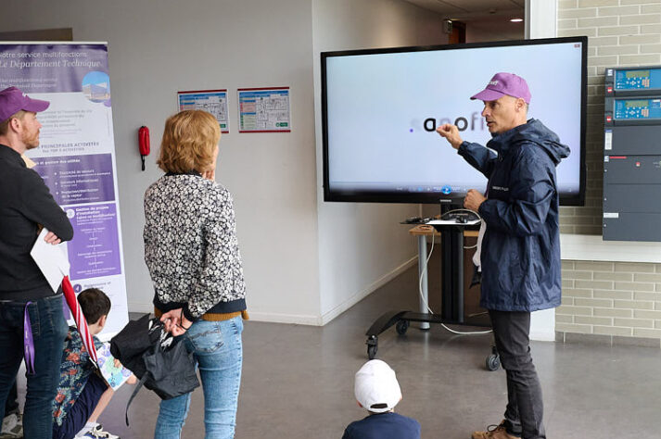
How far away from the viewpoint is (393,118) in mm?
5308

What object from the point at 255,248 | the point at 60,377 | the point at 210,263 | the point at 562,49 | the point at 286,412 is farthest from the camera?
the point at 255,248

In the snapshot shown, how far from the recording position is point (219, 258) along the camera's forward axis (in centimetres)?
254

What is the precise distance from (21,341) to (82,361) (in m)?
0.44

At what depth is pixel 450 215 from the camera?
5316 mm

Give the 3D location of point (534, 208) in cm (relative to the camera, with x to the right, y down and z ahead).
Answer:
(78, -4, 315)

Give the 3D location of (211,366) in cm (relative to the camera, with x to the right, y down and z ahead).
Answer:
(-39, 49, 267)

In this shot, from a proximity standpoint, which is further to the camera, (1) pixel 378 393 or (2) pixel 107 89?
(2) pixel 107 89

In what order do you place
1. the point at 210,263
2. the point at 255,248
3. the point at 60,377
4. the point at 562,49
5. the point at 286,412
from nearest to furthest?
the point at 210,263, the point at 60,377, the point at 286,412, the point at 562,49, the point at 255,248

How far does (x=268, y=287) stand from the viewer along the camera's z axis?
5.94 m

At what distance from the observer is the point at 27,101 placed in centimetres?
306

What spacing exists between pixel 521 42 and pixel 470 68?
1.13 ft

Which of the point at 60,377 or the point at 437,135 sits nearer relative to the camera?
the point at 60,377

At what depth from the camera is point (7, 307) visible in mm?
3028

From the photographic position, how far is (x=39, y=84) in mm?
4817

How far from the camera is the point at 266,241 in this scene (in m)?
5.91

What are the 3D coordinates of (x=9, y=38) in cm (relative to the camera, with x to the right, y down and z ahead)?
(-255, -144, 635)

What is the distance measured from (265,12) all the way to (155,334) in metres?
3.60

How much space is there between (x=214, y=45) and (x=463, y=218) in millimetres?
2195

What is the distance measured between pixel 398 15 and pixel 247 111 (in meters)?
2.35

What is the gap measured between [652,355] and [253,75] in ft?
10.5

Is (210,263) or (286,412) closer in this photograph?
(210,263)

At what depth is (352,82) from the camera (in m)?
5.37
